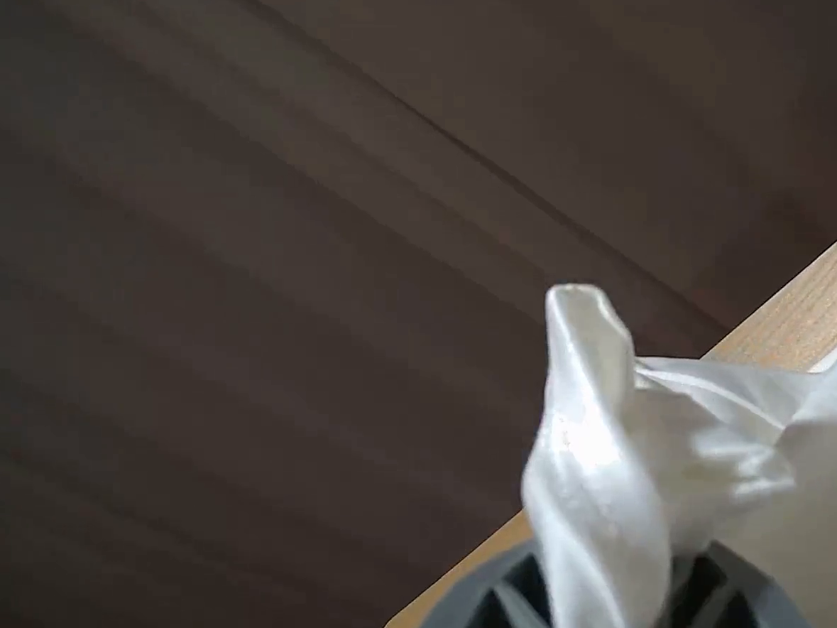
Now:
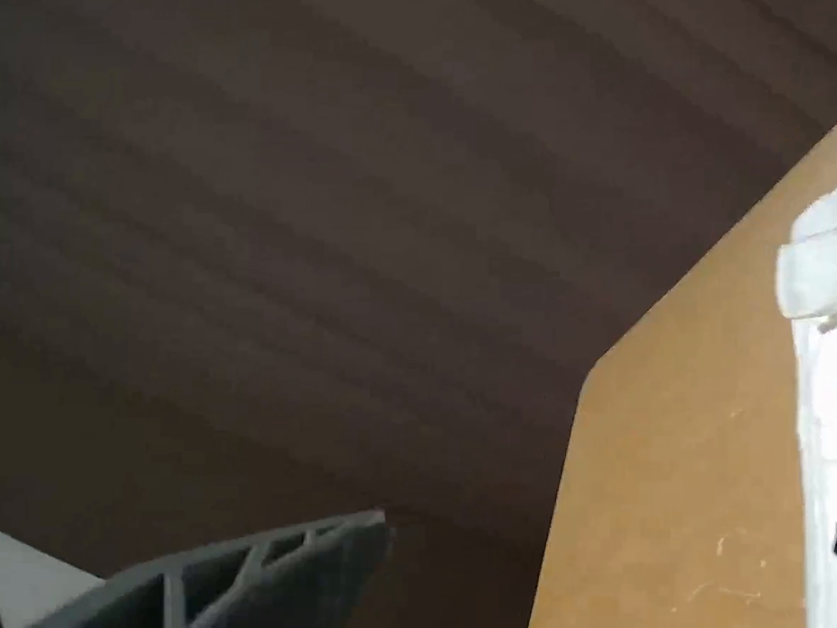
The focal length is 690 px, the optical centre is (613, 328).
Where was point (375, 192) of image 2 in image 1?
[152, 367]
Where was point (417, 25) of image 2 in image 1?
[204, 207]
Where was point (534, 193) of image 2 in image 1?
[328, 372]
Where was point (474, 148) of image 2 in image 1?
[263, 327]
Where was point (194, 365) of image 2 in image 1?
out of view
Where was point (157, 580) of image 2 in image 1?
on the gripper
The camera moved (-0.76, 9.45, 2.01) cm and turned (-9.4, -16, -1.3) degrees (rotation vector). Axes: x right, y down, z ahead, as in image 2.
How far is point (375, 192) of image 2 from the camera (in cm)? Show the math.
Match in image 1: (152, 367)
Lens distortion: too large to triangulate
Depth by eye ≈ 112.4 cm
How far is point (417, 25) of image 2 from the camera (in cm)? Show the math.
Match in image 1: (204, 207)
Lens distortion: too large to triangulate
Depth by eye ≈ 89.0 cm
